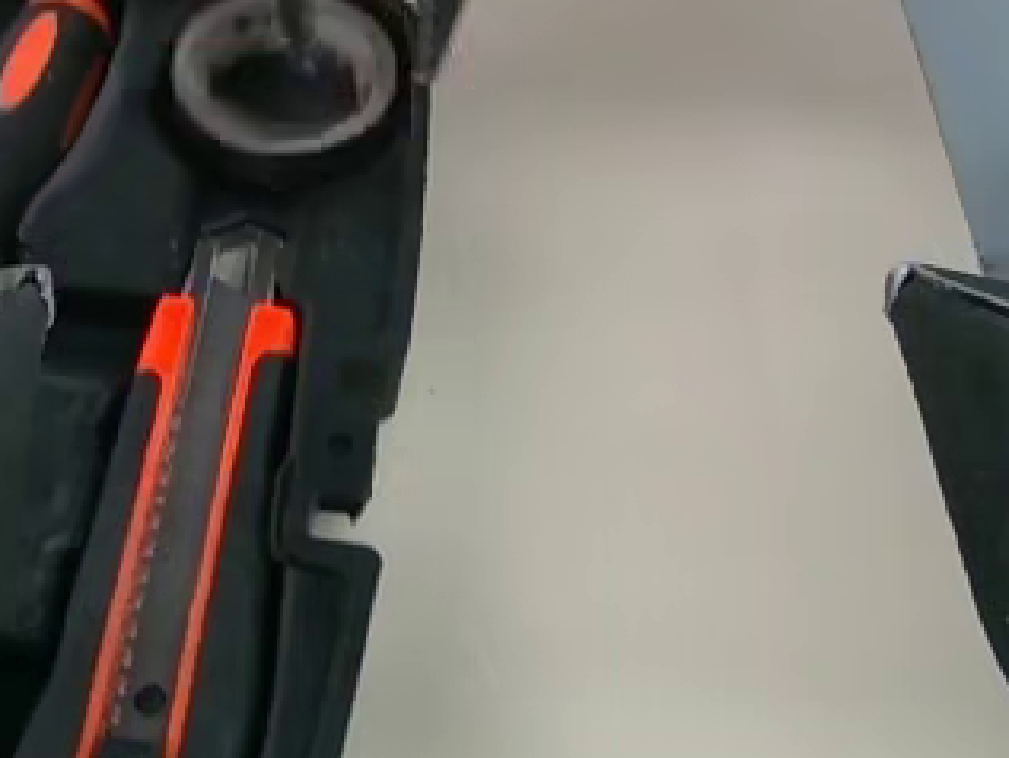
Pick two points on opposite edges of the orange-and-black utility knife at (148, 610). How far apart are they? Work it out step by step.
Physical span ≈ 3.4 cm
Opposite edges: (78, 588), (269, 650)
Span in pixels = √((269 − 78)² + (650 − 588)²) = 201 px
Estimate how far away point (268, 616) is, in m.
0.213
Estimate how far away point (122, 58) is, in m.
0.281
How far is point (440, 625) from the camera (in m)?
0.225
